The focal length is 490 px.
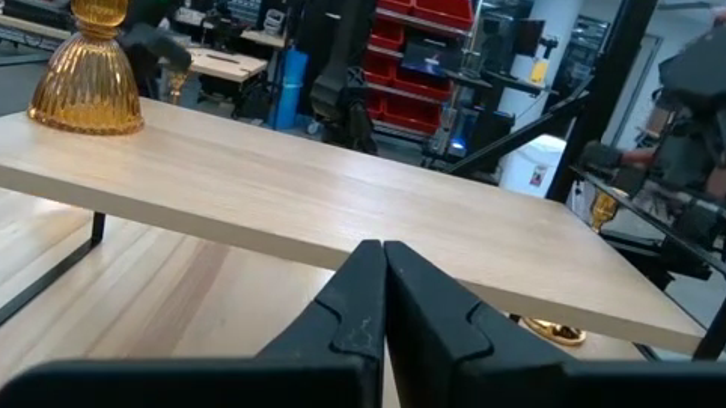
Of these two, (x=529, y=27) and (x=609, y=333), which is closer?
(x=609, y=333)

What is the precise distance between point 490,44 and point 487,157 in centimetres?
349.0

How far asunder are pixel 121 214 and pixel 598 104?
0.682 m

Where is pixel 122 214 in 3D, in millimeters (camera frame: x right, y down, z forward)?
(-113, 5, 225)

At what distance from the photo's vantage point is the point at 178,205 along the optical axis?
0.747ft

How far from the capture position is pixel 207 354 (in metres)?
0.351

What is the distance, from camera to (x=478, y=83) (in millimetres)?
3440

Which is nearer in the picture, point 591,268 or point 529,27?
point 591,268

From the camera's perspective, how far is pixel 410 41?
4133 mm

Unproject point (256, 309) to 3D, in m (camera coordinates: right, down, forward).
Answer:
(-0.092, 0.090, 0.419)

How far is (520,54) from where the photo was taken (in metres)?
3.811

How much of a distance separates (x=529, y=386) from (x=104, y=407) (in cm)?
3.3

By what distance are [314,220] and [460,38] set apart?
4.134 metres

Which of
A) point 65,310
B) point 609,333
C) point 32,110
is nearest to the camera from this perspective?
point 609,333

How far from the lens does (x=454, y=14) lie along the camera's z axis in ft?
13.118

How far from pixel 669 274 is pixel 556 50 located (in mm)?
3405

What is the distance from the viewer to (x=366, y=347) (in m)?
0.063

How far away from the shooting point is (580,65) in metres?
3.774

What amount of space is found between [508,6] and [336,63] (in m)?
3.635

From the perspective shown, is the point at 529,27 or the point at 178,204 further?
the point at 529,27

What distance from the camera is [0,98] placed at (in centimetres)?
308.6

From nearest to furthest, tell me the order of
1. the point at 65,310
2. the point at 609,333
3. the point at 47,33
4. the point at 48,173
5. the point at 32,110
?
the point at 48,173, the point at 609,333, the point at 32,110, the point at 65,310, the point at 47,33

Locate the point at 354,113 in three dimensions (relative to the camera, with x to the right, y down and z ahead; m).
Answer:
(-0.013, -0.134, 0.715)
